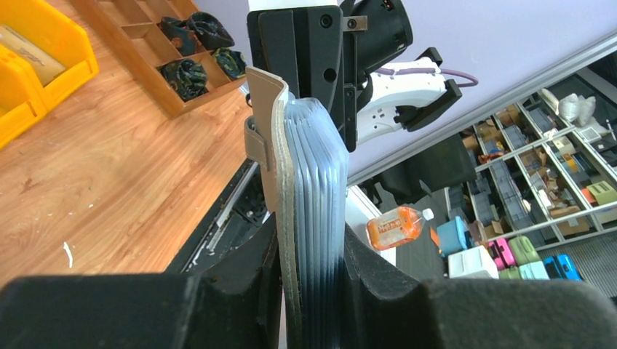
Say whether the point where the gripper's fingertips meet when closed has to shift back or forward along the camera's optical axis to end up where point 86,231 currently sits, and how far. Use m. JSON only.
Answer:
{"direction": "forward", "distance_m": 0.265}

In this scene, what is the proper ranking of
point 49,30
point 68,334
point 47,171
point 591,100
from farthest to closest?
point 591,100
point 49,30
point 47,171
point 68,334

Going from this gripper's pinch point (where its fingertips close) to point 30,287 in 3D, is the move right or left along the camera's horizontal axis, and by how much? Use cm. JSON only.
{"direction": "left", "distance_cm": 3.0}

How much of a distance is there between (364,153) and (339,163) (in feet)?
2.91

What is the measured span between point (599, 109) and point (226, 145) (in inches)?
240.67

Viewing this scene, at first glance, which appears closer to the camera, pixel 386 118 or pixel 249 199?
pixel 386 118

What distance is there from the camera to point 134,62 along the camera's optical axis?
56.5cm

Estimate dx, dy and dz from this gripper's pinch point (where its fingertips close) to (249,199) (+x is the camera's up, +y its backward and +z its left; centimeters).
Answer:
(-2.8, -51.6, 13.6)

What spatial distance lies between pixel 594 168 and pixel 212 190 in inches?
209.14

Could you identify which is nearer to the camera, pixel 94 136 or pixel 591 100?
pixel 94 136

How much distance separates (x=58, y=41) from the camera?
45.8cm

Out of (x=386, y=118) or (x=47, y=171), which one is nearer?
(x=47, y=171)

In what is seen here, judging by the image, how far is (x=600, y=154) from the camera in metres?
4.19

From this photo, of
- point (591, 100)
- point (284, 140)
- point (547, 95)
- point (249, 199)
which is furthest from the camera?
point (547, 95)

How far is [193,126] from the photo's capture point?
0.64 metres

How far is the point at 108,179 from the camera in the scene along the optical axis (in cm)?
46.5

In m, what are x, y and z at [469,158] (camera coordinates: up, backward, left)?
(0.165, -2.626, -1.307)

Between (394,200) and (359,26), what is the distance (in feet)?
8.05

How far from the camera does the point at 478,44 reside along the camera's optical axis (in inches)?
28.36

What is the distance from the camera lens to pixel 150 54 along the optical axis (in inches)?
24.74

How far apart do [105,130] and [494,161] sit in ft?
17.82

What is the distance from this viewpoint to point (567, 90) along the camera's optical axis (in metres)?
5.21

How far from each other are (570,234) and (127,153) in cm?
493.5

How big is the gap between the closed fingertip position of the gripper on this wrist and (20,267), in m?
0.40

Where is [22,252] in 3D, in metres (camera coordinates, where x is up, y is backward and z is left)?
(-0.086, -0.358, 0.336)

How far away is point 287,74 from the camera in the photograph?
191mm

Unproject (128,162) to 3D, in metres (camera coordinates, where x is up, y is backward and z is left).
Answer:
(0.025, -0.500, 0.298)
